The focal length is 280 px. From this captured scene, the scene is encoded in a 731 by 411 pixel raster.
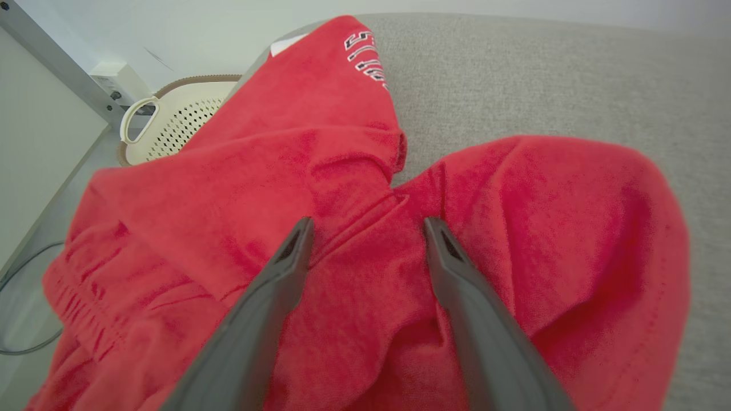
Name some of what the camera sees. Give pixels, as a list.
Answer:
- plain red garment (514, 239)
- pale basket (183, 119)

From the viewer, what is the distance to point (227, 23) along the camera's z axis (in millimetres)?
405

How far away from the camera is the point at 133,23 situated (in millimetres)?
438

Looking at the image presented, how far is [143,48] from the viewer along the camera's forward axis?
1.563 feet

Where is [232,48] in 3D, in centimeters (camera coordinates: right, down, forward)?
(-21.0, -23.9, 43.9)

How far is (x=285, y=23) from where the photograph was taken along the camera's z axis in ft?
1.267

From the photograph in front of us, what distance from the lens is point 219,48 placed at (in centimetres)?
44.4

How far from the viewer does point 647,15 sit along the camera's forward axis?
0.276 m

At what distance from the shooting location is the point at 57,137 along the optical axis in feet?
1.692

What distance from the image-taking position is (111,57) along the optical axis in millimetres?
507

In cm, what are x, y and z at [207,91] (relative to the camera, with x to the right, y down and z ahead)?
(-26.8, -18.3, 47.0)
